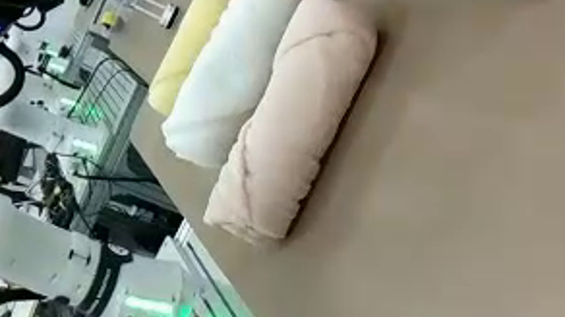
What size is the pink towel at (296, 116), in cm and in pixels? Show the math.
Actual size ≈ 21.4 cm
Edges: (240, 236), (349, 3)
Apparent size = √((349 - 240)² + (236 - 3)²) = 257 px
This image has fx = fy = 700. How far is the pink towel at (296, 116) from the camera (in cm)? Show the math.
Depth = focal length × actual size / apparent size = 700 × 21.4 / 257 = 58.3 cm
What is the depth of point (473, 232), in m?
0.408
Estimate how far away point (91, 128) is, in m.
2.277
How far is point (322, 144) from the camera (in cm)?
57.7
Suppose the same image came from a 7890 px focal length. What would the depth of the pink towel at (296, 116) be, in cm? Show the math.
Depth = focal length × actual size / apparent size = 7890 × 21.4 / 257 = 657.0 cm
